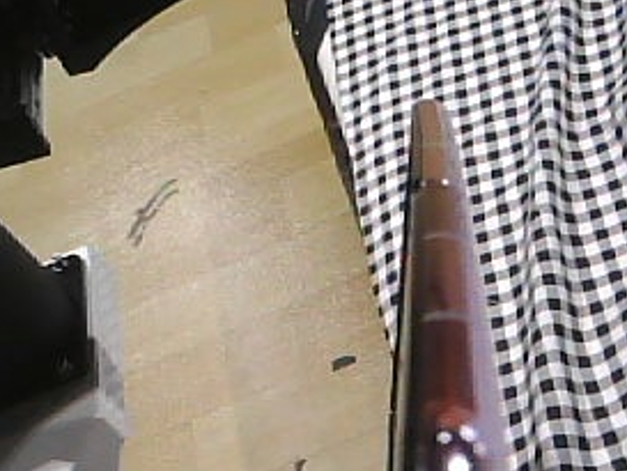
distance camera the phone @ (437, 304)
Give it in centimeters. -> Looks like 12.9 cm.
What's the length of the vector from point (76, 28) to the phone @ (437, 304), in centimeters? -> It comes to 32.6 cm.
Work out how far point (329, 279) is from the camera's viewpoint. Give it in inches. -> Around 63.3 in.
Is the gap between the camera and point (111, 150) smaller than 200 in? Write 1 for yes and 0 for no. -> 1
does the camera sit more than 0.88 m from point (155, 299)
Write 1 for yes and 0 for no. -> 1
